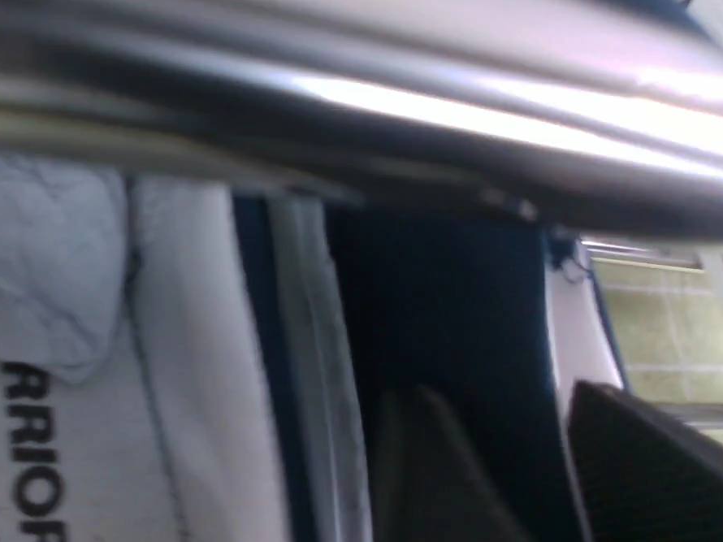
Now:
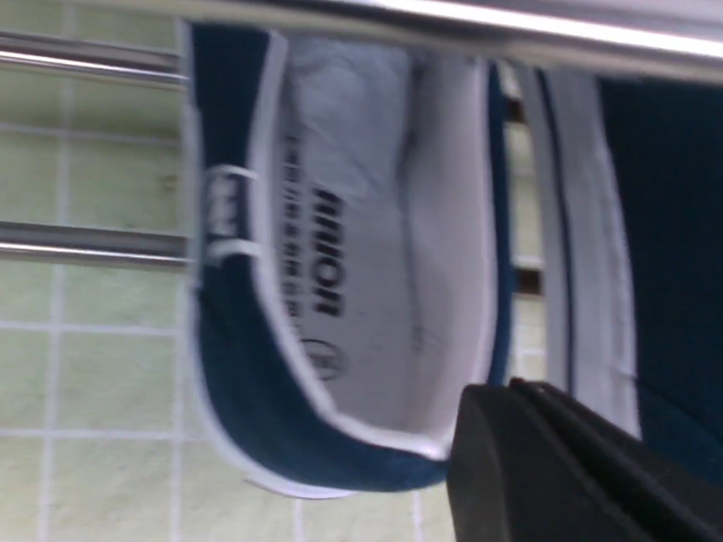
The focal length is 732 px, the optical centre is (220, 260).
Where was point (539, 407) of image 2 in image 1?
on the gripper
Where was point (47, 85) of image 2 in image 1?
out of view
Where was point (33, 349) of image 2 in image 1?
out of view
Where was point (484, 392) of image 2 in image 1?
on the gripper
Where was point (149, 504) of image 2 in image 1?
out of view
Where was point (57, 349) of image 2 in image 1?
out of view
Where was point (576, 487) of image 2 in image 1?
on the gripper
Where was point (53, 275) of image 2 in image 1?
out of view
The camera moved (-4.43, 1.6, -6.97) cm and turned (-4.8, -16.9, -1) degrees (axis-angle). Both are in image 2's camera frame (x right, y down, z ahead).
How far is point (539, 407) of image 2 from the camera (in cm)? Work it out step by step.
Same point in image 1: it moves with the camera, so can't triangulate
Estimated depth ≈ 10.6 cm
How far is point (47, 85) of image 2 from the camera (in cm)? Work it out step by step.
Same point in image 1: out of view, so can't triangulate
Estimated depth ≈ 30.0 cm
